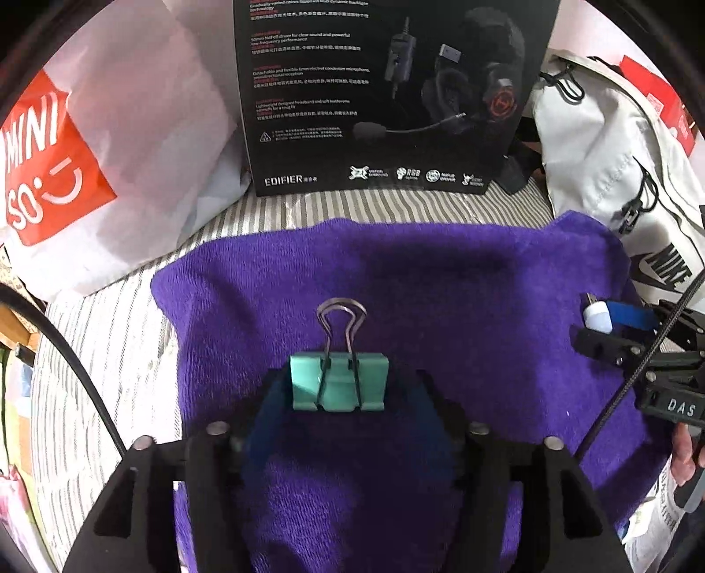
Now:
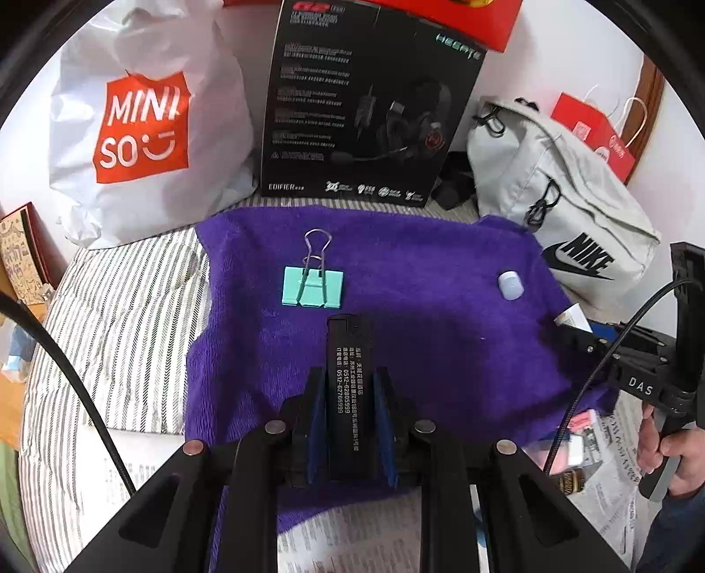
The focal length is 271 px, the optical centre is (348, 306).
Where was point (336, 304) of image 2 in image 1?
[379, 404]
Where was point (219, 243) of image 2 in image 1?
[181, 318]
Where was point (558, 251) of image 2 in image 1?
[641, 261]
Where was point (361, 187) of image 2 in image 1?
[402, 172]
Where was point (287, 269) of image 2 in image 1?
[295, 362]
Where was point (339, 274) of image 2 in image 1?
[383, 363]
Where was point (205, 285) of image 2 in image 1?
hidden
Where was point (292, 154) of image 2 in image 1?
[292, 132]
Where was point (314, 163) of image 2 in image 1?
[328, 143]
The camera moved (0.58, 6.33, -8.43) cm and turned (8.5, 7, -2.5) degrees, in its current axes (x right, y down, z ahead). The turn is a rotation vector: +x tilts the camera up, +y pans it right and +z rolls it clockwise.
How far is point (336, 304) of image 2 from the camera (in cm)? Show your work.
Match in image 1: (379, 404)
Lens distortion: small
Without the rotation = (379, 404) rotated by (-8.5, -7, 2.5) degrees = (341, 452)
Shift in y = 452 − 304 = 148 px
Pixels from centre = 452 − 306 = 146 px
Depth = (focal length × move down − pixels from centre × move ahead) ÷ shift = (271 × 6.33 − 146 × (-8.43)) ÷ 148 = (1715.43 − (-1230.78)) ÷ 148 = 2946.21 ÷ 148 = 19.9 cm
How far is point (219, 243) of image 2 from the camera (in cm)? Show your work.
Match in image 1: (181, 318)
Lens distortion: too large to triangulate
Depth by eye ≈ 17.9 cm
